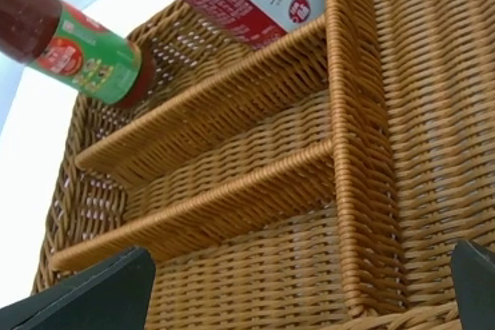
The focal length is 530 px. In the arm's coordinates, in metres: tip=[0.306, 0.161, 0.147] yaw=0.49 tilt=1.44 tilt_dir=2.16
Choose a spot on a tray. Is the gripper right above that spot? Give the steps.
Tray: pixel (490, 103)
Spot straight below the gripper: (415, 310)
Error right in the picture ≈ 0.031 m
Error up in the picture ≈ 0.111 m
Picture right, in the arm's axes = (cos(yaw), sin(yaw)) = (cos(0.49), sin(0.49)) = (0.882, 0.471)
Picture up, in the arm's axes = (-sin(yaw), cos(yaw)) = (-0.471, 0.882)
Move = error right × picture right + error up × picture up = 0.031 × (0.882, 0.471) + 0.111 × (-0.471, 0.882) = (-0.025, 0.113) m
Target = tip + move = (0.306, 0.161) + (-0.025, 0.113) = (0.281, 0.274) m
Length of the move = √((-0.025)² + 0.113²) = 0.116 m
Lined up (within 0.02 m)? 0.116 ≥ 0.02, so no
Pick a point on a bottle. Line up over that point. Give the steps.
Bottle: pixel (36, 30)
Spot straight below the gripper: (415, 310)
Error right in the picture ≈ -0.202 m
Error up in the picture ≈ 0.202 m
Picture right, in the arm's axes = (cos(yaw), sin(yaw)) = (cos(0.49), sin(0.49)) = (0.882, 0.471)
Picture up, in the arm's axes = (-sin(yaw), cos(yaw)) = (-0.471, 0.882)
Move = error right × picture right + error up × picture up = -0.202 × (0.882, 0.471) + 0.202 × (-0.471, 0.882) = (-0.273, 0.083) m
Target = tip + move = (0.306, 0.161) + (-0.273, 0.083) = (0.033, 0.244) m
Length of the move = √((-0.273)² + 0.083²) = 0.285 m
Lined up to begin with (within 0.02 m)? 0.285 ≥ 0.02, so no
